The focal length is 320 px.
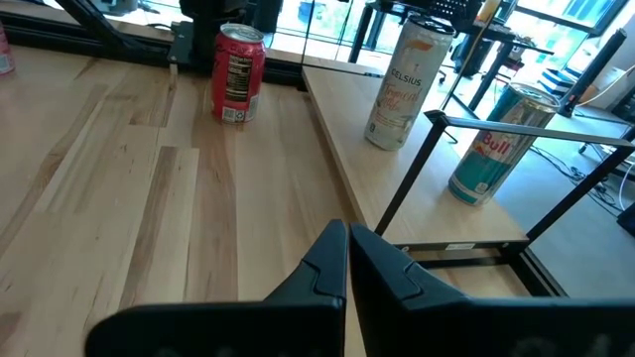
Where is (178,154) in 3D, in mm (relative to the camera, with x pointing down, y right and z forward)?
(-30, -175, 386)

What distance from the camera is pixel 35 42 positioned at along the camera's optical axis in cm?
48.2

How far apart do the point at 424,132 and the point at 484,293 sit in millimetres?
253

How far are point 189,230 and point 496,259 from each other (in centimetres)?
34.9

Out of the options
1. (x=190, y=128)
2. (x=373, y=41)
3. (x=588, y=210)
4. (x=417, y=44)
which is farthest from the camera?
(x=373, y=41)

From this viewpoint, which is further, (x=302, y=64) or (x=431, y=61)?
(x=302, y=64)

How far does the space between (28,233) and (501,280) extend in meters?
0.463

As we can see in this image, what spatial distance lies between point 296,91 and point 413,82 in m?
0.283

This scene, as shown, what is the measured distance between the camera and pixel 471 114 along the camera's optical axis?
3057mm

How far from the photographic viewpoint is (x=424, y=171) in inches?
16.30

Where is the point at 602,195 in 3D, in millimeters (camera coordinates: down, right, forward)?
(130, 2204, 2514)

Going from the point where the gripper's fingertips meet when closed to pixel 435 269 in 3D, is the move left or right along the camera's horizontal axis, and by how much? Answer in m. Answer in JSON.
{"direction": "right", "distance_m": 0.111}

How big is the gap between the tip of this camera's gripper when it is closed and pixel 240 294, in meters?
0.199

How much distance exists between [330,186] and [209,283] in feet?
0.630

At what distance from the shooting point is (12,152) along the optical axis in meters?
0.322

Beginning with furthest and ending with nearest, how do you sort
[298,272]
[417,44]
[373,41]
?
1. [373,41]
2. [417,44]
3. [298,272]

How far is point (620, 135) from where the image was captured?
11.617 feet

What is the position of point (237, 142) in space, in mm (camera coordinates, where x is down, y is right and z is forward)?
(-50, -116, 433)

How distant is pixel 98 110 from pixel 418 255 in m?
0.433

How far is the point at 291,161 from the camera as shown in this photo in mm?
431

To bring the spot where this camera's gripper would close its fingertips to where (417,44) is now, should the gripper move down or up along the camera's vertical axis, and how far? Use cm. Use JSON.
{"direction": "up", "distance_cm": 16.4}

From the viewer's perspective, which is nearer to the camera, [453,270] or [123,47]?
[453,270]

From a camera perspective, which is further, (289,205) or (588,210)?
(588,210)

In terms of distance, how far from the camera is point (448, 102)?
3.118 meters

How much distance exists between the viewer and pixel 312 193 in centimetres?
39.3

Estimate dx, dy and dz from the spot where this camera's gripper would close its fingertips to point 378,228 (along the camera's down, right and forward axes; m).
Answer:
(0.025, 0.038, 0.175)

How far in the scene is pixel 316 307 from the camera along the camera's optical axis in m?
0.035
